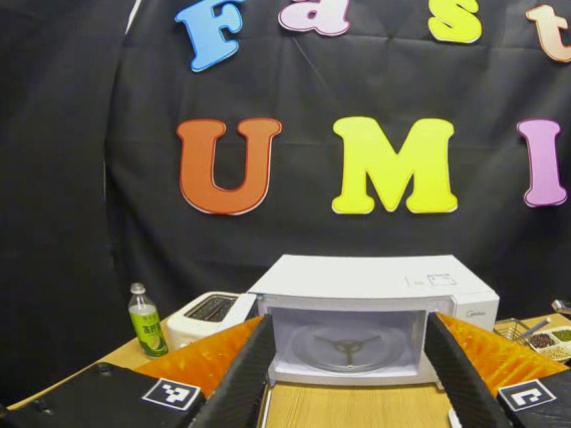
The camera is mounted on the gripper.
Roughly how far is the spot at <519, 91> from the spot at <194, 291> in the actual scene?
About 1268mm.
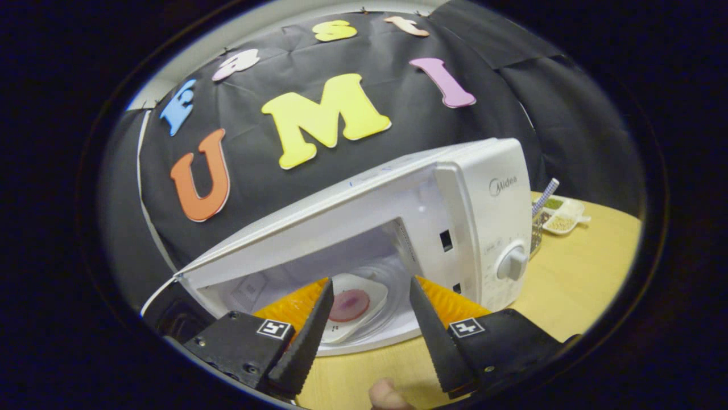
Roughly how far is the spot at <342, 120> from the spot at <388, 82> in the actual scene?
About 234mm.
